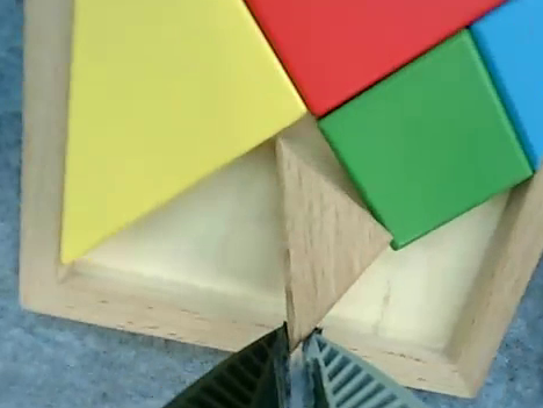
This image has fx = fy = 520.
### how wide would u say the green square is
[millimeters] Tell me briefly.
About 35 mm.

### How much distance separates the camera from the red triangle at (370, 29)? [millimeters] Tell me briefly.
104 mm from the camera.

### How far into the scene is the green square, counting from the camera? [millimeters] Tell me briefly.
That's 114 mm.

